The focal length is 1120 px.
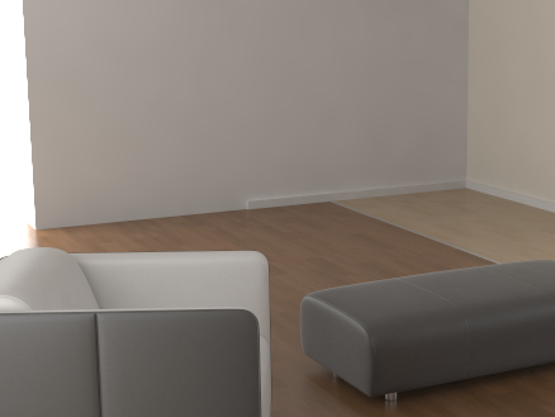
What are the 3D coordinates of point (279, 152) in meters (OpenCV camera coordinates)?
(0.02, -0.41, 8.29)

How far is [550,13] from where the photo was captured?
7.76 meters

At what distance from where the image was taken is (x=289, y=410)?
428cm

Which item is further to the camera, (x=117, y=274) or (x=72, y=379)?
(x=117, y=274)

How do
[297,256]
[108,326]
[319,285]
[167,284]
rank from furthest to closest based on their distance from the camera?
[297,256] → [319,285] → [167,284] → [108,326]

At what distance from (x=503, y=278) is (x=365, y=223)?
2940mm

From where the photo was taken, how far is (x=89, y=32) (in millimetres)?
7597

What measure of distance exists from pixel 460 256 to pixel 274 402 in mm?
2574

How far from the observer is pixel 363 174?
859 cm

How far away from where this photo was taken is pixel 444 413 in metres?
4.18

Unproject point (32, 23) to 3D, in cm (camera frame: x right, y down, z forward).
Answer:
(-157, -119, 745)

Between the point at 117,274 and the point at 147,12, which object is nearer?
the point at 117,274

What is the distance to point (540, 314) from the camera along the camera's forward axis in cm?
445

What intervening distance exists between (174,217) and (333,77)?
158 cm

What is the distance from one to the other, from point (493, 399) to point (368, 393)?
0.50 meters

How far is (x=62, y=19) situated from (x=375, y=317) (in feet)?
13.3

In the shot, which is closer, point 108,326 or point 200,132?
point 108,326

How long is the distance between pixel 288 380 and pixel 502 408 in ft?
2.95

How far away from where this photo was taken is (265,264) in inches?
156

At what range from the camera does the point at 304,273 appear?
6343 mm

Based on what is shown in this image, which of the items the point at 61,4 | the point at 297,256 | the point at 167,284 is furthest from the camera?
the point at 61,4

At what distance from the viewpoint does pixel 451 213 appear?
26.0 ft

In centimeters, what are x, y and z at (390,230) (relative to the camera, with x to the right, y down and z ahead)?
(75, 14, 743)
